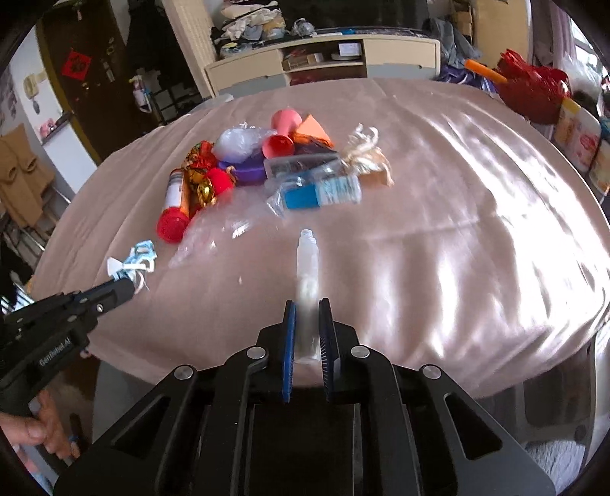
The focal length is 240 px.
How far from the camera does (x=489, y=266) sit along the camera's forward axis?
0.391 feet

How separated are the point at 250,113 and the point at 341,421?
42.7 centimetres

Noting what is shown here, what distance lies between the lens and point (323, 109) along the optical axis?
0.301 metres

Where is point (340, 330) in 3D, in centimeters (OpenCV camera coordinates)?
(1.5, 3.3, 9.2)

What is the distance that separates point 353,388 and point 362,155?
0.161 metres

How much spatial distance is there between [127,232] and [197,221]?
0.124 metres

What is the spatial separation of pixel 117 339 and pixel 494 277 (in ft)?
0.946

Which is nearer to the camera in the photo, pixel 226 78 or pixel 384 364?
pixel 384 364

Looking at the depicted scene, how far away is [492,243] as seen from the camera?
127 mm

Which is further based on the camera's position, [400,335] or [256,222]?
[256,222]

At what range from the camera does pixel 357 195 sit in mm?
167

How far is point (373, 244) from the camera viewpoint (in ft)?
0.488

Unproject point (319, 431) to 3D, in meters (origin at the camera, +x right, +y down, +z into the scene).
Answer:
(0.007, 0.090, 0.091)

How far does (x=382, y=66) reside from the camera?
1.027 m

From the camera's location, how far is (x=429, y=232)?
145 millimetres

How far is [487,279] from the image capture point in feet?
0.376

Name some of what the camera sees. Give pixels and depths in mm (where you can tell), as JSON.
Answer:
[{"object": "purple dish", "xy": [248, 171], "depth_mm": 190}, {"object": "blue-labelled bottle", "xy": [324, 192], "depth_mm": 168}, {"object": "small clear bottle", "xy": [307, 263]}]

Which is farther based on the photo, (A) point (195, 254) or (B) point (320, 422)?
(A) point (195, 254)
